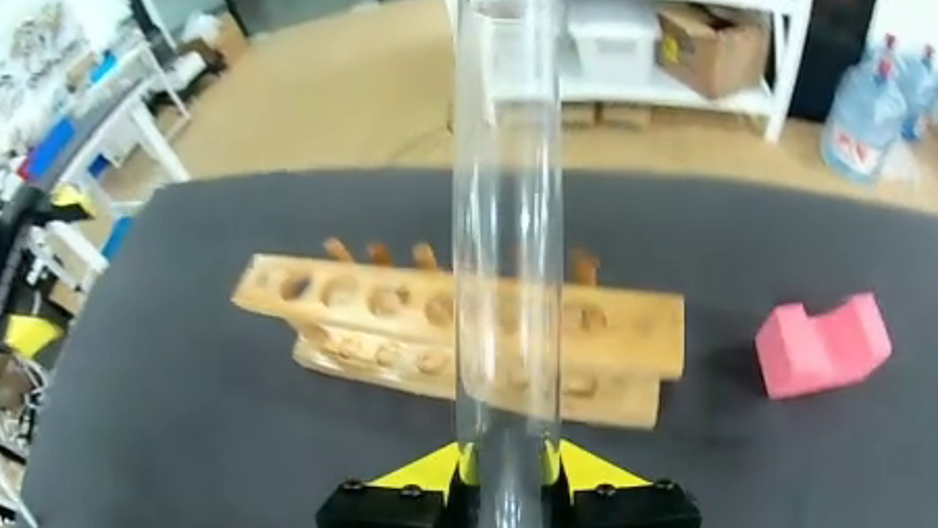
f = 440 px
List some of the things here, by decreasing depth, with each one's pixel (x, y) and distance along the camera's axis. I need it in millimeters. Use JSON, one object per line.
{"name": "cardboard box", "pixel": [229, 40], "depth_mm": 2732}
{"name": "cardboard box", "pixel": [583, 113], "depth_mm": 1555}
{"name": "cardboard box", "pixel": [631, 117], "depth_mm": 1508}
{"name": "white plastic bin", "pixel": [614, 42], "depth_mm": 1268}
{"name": "cardboard box", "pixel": [716, 53], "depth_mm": 1163}
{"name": "large blue water bottle", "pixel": [868, 111], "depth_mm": 1047}
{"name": "pink foam block", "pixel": [799, 352], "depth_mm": 210}
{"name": "wooden test tube rack", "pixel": [377, 323], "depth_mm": 196}

